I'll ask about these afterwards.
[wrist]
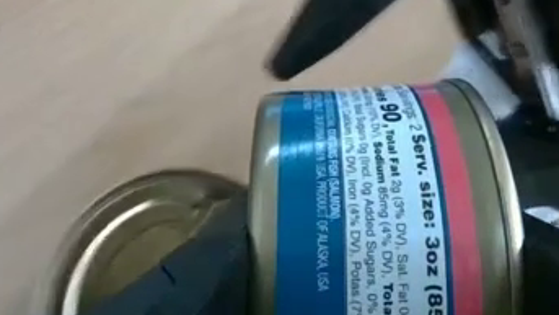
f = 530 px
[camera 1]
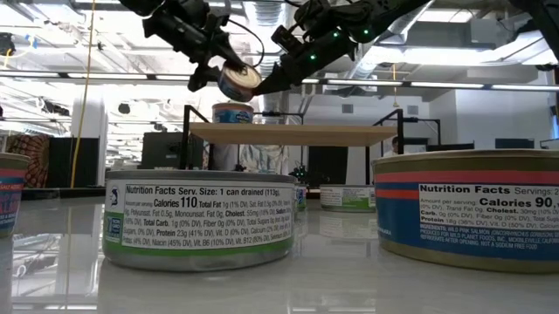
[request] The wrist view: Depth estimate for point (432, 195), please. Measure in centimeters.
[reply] 8.1 centimeters
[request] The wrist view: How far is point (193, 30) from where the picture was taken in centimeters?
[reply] 22.7 centimeters
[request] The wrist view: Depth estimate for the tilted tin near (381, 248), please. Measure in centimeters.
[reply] 7.9 centimeters
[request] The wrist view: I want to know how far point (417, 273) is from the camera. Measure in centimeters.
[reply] 7.8 centimeters
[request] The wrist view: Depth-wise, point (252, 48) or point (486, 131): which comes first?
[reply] point (486, 131)
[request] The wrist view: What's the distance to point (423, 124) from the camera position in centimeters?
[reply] 8.9 centimeters
